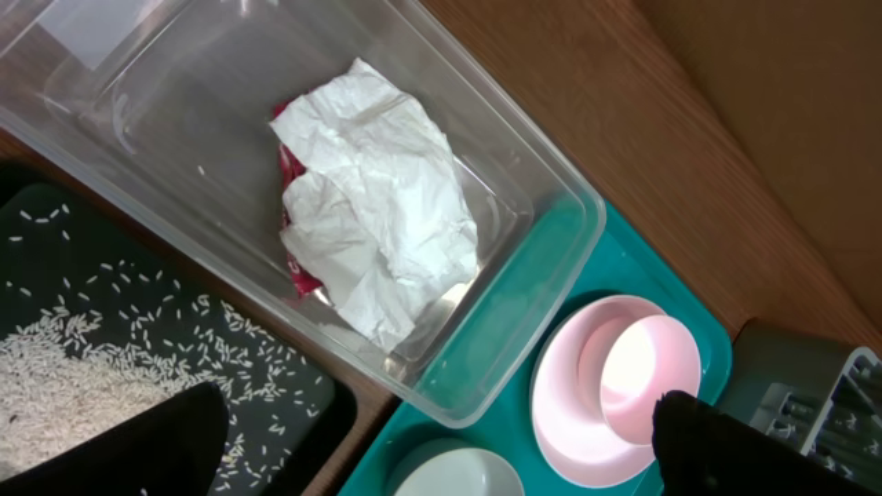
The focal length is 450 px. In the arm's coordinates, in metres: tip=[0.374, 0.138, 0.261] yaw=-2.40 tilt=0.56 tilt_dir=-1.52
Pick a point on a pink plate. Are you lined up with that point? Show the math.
Pink plate: at (593, 459)
Spot straight below the gripper: (319, 287)
Offset right in the picture: about 0.267 m
Offset up in the picture: about -0.185 m
Picture right, in the arm's axes = (cos(yaw), sin(yaw)) = (cos(-2.40), sin(-2.40)) = (-0.737, -0.675)
Picture up, in the arm's axes = (-sin(yaw), cos(yaw)) = (0.675, -0.737)
Move = offset right * picture right + offset up * picture up = 0.267 * (-0.737, -0.675) + (-0.185) * (0.675, -0.737) = (-0.322, -0.044) m
New position = tip + move = (0.374, 0.138) + (-0.322, -0.044) = (0.052, 0.094) m
Length of the move = sqrt((-0.322)^2 + (-0.044)^2) = 0.325 m
Lined up (within 0.02 m)? 0.325 >= 0.02, so no
